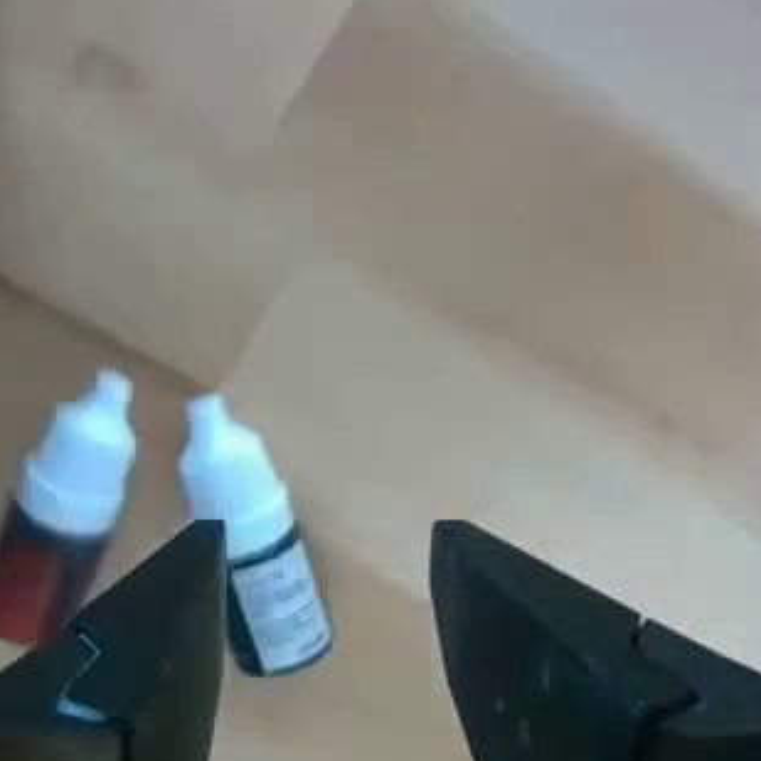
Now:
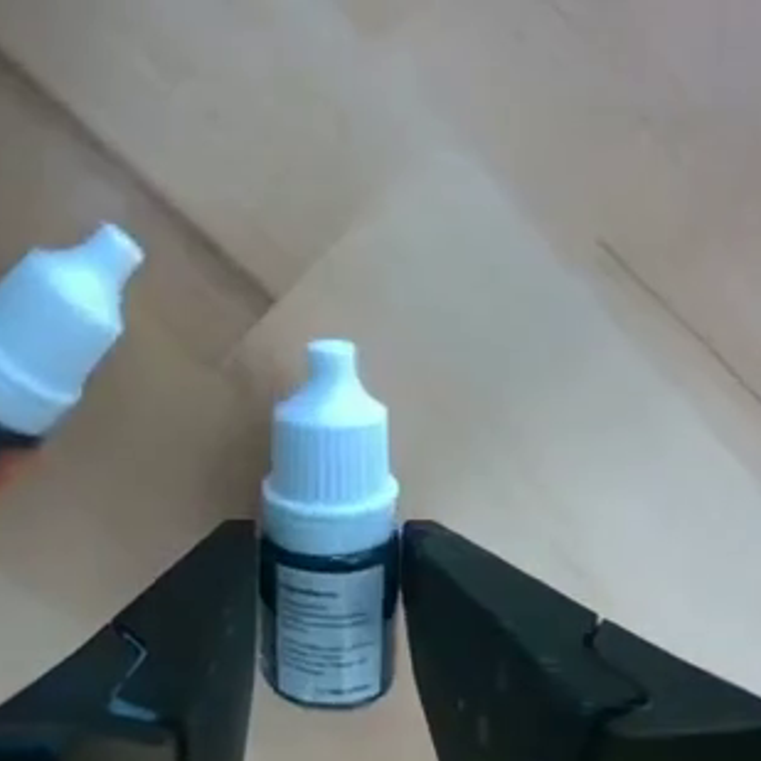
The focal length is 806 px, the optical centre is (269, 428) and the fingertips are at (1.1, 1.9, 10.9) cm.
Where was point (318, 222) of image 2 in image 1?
[227, 328]
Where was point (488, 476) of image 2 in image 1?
[402, 475]
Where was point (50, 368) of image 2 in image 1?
[96, 485]
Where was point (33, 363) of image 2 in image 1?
[83, 486]
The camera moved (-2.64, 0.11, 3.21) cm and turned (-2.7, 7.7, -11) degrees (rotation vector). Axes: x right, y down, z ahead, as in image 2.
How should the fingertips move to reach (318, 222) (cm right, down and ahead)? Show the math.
In image 1: (227, 328)
Lens distortion: small
With the camera's turn undone = (227, 328) rotated by (2.7, -7.7, 11) degrees = (141, 271)
Disparity in x = 141 − 318 = -177 px
Pixels from centre = 141 − 269 = -128 px
Depth = (focal length × move right − pixels from centre × move ahead) / disparity = (806 × (-2.64) − (-128) × 3.21) / (-177) = (-2127.84 − (-410.88)) / (-177) = -1716.96 / (-177) = 9.7 cm
Right of the camera = (x − centre x) × depth / focal length = (318 − 269) × 9.7 / 806 = 0.6 cm
Down from the camera = (y − centre y) × depth / focal length = (222 − 428) × 9.7 / 806 = -2.5 cm
From the fingertips = (right, down, depth) − fingertips = (0.6, -2.5, 9.7) − (1.1, 1.9, 10.9) = (-0.5, -4.4, -1.2) cm
Would the fingertips close on that exact spot? no
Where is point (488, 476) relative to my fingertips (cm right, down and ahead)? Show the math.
In image 1: (402, 475)
Lens distortion: small
With the camera's turn undone = (402, 475) rotated by (2.7, -7.7, 11) degrees = (285, 451)
Disparity in x = 285 − 488 = -203 px
Pixels from centre = 285 − 269 = 16 px
Depth = (focal length × move right − pixels from centre × move ahead) / disparity = (806 × (-2.64) − 16 × 3.21) / (-203) = (-2127.84 − 51.36) / (-203) = -2179.2 / (-203) = 10.7 cm
Right of the camera = (x − centre x) × depth / focal length = (488 − 269) × 10.7 / 806 = 2.9 cm
Down from the camera = (y − centre y) × depth / focal length = (476 − 428) × 10.7 / 806 = 0.6 cm
From the fingertips = (right, down, depth) − fingertips = (2.9, 0.6, 10.7) − (1.1, 1.9, 10.9) = (1.8, -1.3, -0.2) cm
Would the fingertips close on that exact spot? maybe
